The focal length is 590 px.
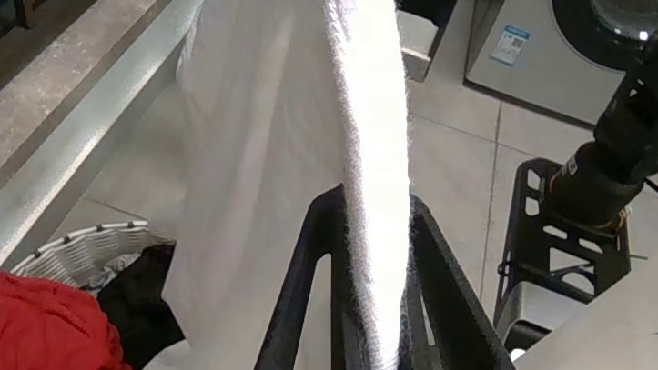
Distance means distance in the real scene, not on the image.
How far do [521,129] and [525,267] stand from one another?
1.014m

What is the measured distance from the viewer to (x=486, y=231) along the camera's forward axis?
1.327m

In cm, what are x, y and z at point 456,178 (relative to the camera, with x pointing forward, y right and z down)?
(142.0, 30.1, -1.4)

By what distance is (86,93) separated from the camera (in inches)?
40.52

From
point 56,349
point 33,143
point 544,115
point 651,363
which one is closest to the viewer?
point 651,363

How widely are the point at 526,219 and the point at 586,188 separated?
75 mm

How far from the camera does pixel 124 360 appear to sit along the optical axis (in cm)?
63.4

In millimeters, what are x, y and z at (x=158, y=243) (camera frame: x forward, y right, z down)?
(761, -223, 76)

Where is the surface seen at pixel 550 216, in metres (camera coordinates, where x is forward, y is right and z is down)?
(0.723, 0.268, 0.039)

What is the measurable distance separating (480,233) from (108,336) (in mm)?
906

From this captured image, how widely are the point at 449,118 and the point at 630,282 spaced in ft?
3.826

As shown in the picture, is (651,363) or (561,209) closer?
(651,363)

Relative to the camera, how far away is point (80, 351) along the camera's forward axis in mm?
590

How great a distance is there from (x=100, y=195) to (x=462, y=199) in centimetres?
79.2

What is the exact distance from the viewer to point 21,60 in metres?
0.963

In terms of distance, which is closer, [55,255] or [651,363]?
[651,363]

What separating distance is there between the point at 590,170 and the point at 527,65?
3.171ft

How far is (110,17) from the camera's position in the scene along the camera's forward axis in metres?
1.139

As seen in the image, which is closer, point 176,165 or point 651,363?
point 651,363

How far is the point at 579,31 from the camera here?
1467 mm

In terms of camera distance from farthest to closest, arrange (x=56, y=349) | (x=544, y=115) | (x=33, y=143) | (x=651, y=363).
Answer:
(x=544, y=115)
(x=33, y=143)
(x=56, y=349)
(x=651, y=363)

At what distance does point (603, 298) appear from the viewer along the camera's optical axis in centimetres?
45.3

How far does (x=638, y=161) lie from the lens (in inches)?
24.70
